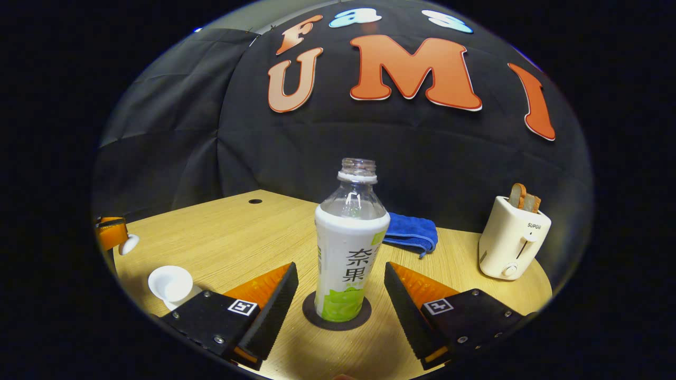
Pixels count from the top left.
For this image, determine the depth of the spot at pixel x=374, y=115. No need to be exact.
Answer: Its depth is about 0.37 meters.
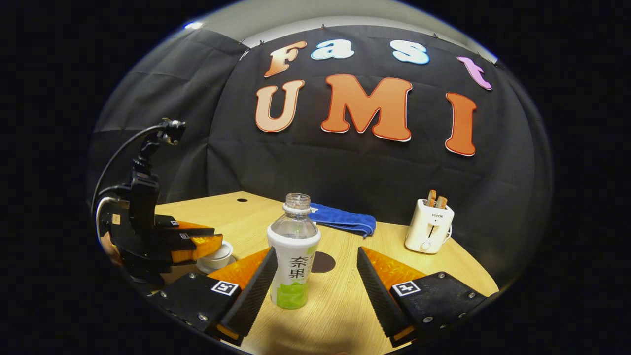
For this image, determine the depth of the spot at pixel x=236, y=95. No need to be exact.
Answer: Its depth is about 0.72 meters.
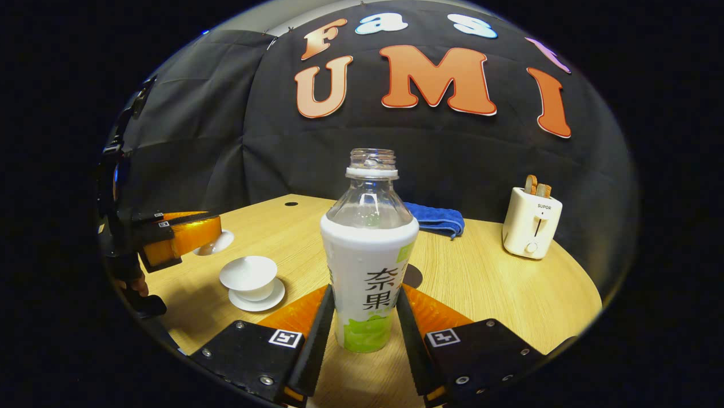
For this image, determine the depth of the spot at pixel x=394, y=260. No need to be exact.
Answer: Its depth is about 0.09 meters.
